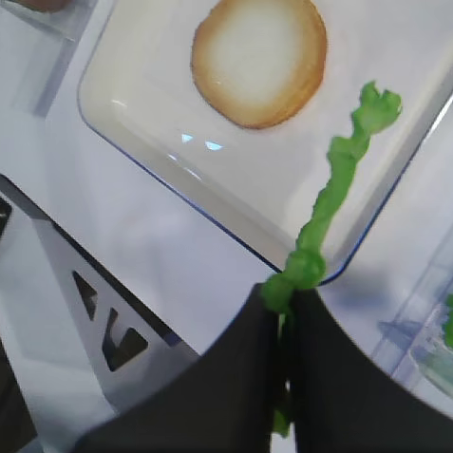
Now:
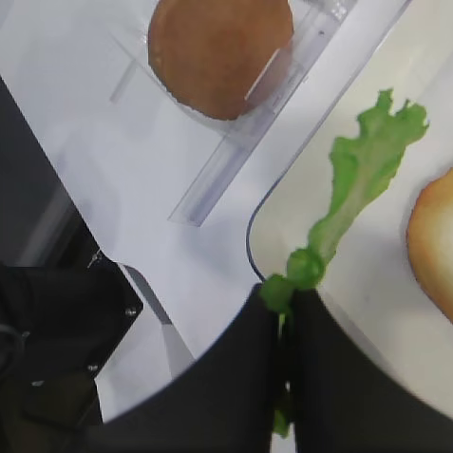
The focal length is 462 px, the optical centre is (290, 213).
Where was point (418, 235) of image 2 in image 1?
[197, 63]
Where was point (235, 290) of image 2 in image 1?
[83, 158]
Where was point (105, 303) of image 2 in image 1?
out of view
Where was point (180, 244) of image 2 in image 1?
[32, 137]
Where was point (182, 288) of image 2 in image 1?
[39, 172]
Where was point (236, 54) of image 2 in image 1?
out of view
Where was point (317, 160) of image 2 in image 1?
[124, 30]
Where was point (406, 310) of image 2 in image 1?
[204, 127]
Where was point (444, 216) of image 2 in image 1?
[211, 44]
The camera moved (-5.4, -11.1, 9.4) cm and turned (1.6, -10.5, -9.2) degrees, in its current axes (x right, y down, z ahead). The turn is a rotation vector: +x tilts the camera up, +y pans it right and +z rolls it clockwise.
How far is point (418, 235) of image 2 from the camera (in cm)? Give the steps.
Match in image 1: (197, 63)
Lens distortion: small
With the camera's turn undone = (197, 63) rotated by (-1.6, 10.5, 9.2) degrees = (306, 73)
Parallax in y = 73 − 235 = -162 px
Pixels from centre = 73 − 213 = -140 px
Depth = (focal length × move down − pixels from centre × move ahead) / parallax = (462 × (-11.1) − (-140) × 9.4) / (-162) = (-5128.2 − (-1316)) / (-162) = -3812.2 / (-162) = 23.5 cm
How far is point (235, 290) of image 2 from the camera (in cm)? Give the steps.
Match in image 1: (83, 158)
Lens distortion: small
With the camera's turn undone = (83, 158) rotated by (-1.6, 10.5, 9.2) degrees = (188, 150)
Parallax in y = 150 − 290 = -140 px
Pixels from centre = 150 − 213 = -63 px
Depth = (focal length × move down − pixels from centre × move ahead) / parallax = (462 × (-11.1) − (-63) × 9.4) / (-140) = (-5128.2 − (-592.2)) / (-140) = -4536 / (-140) = 32.4 cm
